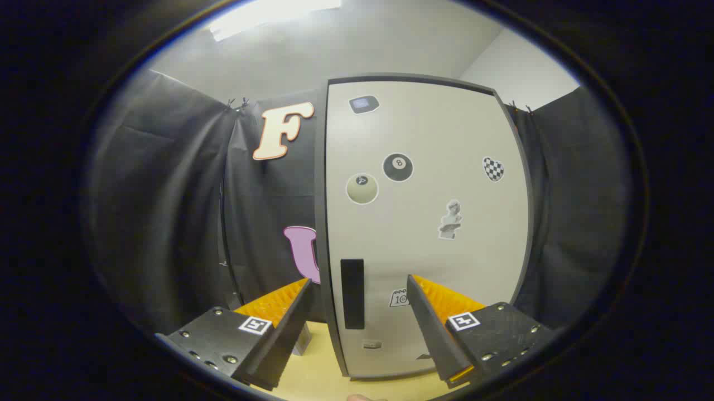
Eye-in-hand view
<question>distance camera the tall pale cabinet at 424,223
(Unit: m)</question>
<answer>Its depth is about 0.249 m.</answer>
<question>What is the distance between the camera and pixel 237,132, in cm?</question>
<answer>The camera is 65.6 cm from pixel 237,132.</answer>
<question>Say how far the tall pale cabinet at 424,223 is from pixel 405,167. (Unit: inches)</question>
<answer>approx 3.7 in</answer>
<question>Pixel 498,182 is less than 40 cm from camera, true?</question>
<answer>Yep.</answer>
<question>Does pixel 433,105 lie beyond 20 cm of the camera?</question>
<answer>Yep.</answer>
